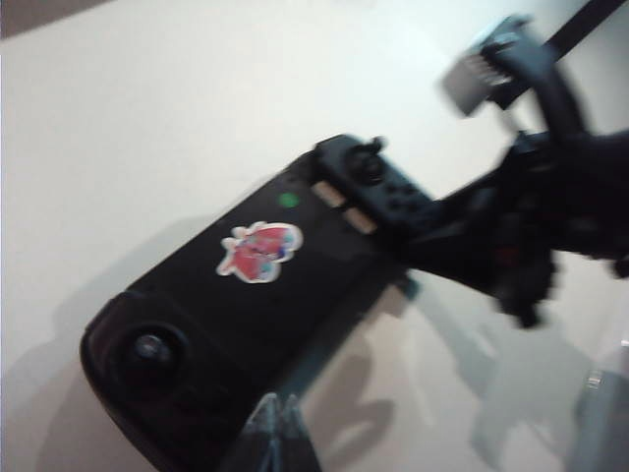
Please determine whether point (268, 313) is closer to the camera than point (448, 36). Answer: yep
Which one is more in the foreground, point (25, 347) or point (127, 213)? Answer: point (25, 347)
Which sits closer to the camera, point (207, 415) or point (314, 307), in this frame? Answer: point (207, 415)
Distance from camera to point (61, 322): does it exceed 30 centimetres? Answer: nope
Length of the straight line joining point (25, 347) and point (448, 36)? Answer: 46.4 centimetres
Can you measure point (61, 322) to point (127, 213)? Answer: 6.6 centimetres
